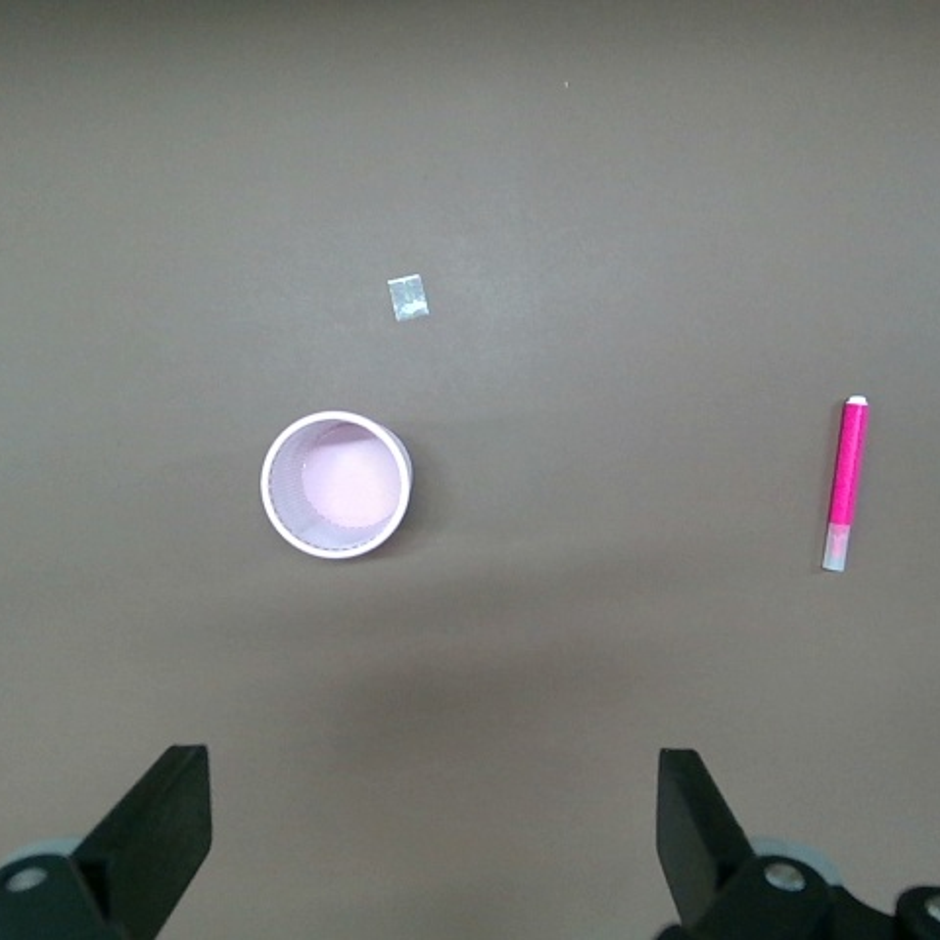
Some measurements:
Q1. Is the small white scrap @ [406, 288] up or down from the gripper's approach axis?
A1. Go up.

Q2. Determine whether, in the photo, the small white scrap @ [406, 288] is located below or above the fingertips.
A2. The small white scrap @ [406, 288] appears above the fingertips in the photo.

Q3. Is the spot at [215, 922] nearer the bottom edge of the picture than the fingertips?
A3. Yes.

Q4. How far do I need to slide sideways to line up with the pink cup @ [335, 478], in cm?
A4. Best guess: 9.8 cm left.

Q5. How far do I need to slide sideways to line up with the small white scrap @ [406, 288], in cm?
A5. Best guess: 4.6 cm left.

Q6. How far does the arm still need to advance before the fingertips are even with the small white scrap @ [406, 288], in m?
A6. 0.398 m in the pointing direction.

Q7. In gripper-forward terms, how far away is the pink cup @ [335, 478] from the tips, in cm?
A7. About 39.0 cm.

